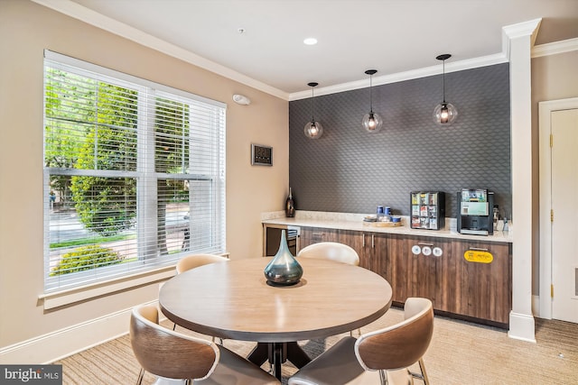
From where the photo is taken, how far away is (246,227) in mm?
4125

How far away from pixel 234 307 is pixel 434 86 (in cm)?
347

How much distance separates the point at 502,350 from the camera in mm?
2566

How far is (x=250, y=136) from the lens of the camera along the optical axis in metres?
4.17

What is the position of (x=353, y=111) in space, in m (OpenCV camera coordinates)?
(0.87, -1.10, 4.32)

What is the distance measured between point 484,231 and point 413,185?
102 centimetres

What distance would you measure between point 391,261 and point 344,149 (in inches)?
66.7

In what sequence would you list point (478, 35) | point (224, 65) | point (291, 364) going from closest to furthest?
point (291, 364)
point (478, 35)
point (224, 65)

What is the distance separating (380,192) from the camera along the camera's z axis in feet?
13.5

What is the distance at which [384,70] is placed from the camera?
12.5ft

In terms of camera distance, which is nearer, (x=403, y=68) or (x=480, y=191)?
(x=480, y=191)

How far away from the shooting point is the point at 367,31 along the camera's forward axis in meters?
2.84

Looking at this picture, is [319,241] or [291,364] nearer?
[291,364]

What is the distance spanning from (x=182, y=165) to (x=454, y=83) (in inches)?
124

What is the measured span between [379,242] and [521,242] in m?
1.26

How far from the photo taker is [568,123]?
3.06 meters

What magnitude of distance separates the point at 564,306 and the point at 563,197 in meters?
1.06

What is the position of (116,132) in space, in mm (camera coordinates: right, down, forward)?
(-1507, -530, 2801)

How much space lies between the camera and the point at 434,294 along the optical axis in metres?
3.20

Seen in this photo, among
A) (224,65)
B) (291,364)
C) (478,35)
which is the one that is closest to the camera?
(291,364)

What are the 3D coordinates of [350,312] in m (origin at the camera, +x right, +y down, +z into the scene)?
(0.28, 0.54, 1.45)

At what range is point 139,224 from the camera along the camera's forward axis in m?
2.98

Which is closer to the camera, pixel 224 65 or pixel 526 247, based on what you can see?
pixel 526 247
